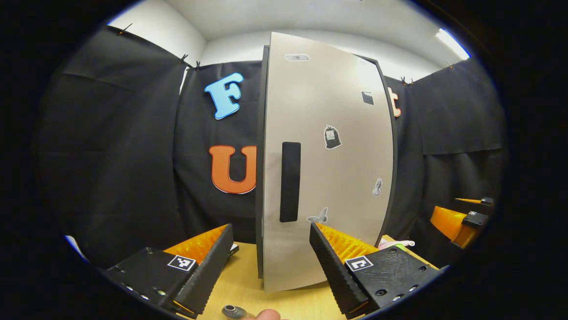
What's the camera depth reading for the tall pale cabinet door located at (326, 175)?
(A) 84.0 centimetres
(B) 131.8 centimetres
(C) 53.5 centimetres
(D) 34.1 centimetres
(D)
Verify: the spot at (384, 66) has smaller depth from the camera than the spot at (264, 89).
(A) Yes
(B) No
(B)
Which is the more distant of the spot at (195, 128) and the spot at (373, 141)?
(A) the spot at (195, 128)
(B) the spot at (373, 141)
(A)
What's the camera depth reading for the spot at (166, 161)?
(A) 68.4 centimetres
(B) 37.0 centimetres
(A)
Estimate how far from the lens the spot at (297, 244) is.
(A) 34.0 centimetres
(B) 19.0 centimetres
(A)
